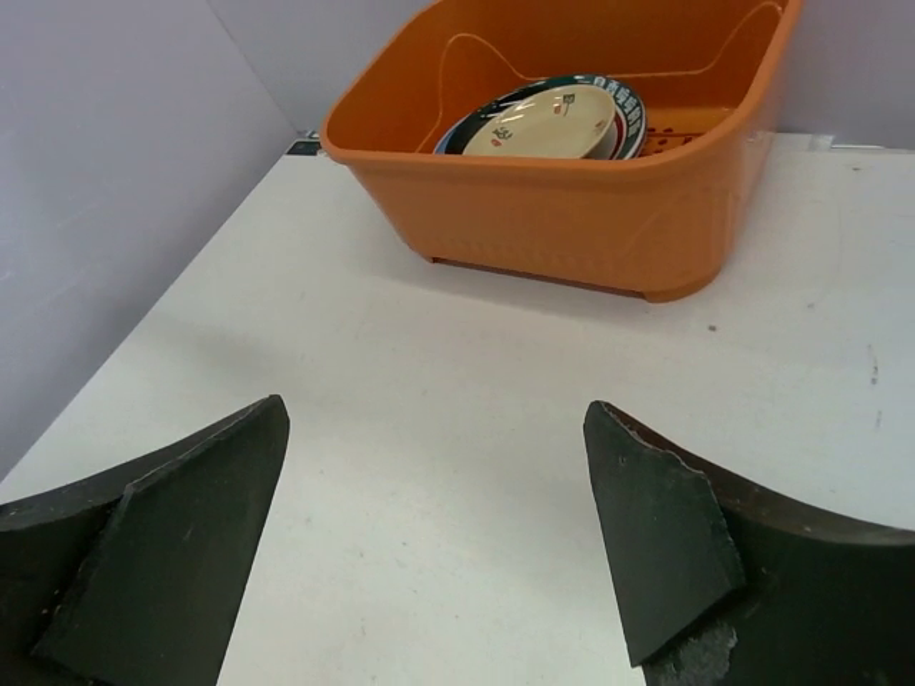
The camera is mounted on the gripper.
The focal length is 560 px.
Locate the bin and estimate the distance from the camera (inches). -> [572, 200], 15.7 in
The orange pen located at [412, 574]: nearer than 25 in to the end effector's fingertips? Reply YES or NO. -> Not visible.
